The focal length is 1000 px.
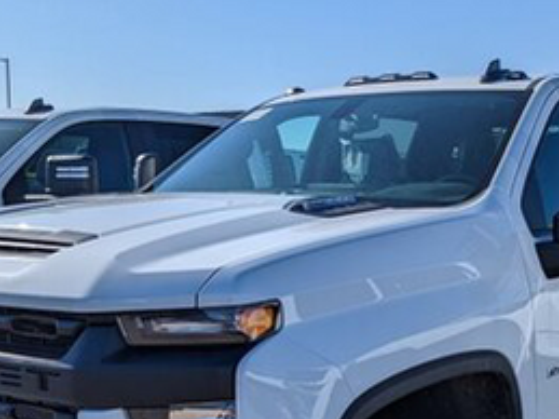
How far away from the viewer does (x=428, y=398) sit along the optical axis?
121 inches

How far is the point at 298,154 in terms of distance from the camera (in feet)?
13.7

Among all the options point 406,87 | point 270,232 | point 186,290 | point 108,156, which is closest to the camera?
point 186,290

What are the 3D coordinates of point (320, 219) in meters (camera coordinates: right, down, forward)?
(0.12, 0.03, 3.05)

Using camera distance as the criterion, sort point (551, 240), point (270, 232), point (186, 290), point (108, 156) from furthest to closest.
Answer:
1. point (108, 156)
2. point (551, 240)
3. point (270, 232)
4. point (186, 290)

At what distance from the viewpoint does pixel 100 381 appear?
2.33 m

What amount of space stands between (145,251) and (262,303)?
0.41m

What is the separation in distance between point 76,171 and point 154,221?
1949 mm

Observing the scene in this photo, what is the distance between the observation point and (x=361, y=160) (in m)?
3.92

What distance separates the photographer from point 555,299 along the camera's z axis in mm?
3399

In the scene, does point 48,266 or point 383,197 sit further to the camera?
point 383,197

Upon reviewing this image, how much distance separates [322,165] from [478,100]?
0.65 m

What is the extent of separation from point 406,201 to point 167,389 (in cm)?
140

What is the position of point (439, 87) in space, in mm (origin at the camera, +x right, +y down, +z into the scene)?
(647, -488, 4116)

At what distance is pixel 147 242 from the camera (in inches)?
108

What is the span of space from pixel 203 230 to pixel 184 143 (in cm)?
468

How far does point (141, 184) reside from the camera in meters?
4.96

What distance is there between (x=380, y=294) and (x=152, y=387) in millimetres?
707

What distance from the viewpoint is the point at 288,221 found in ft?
9.92

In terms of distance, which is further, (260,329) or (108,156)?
(108,156)

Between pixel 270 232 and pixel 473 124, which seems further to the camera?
pixel 473 124

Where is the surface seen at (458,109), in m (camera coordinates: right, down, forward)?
(0.68, -0.38, 3.87)

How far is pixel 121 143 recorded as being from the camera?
7009mm
